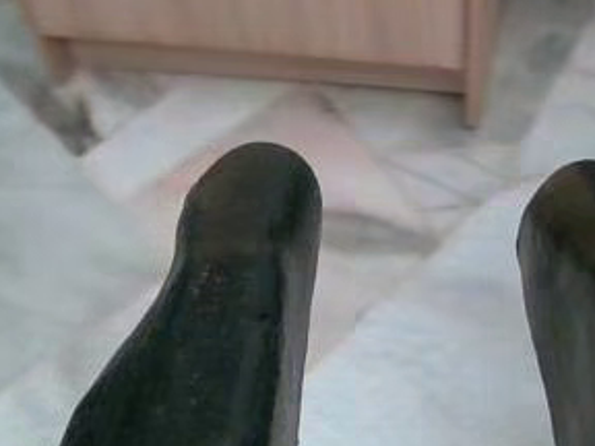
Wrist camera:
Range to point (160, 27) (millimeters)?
I'd say 1006 millimeters.
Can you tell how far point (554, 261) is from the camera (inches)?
It's roughly 3.6 inches from the lens.
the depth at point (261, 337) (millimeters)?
I'd estimate 67 millimeters.
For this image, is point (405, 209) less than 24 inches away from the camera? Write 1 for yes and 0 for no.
0
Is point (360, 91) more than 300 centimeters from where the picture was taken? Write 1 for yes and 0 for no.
0
